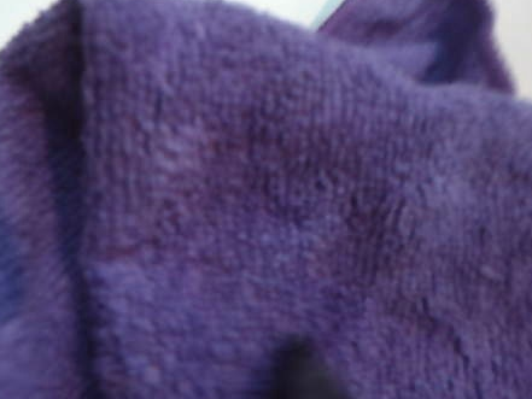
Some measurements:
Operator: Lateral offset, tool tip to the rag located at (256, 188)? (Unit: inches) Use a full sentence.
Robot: The off-center distance of the rag located at (256, 188) from the gripper centerline is 0.8 in to the right.
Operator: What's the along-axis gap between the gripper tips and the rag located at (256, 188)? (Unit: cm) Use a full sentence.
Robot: To be level with the rag located at (256, 188), the gripper must still advance 1.9 cm.
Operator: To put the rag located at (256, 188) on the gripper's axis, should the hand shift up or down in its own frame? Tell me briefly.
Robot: Move up.
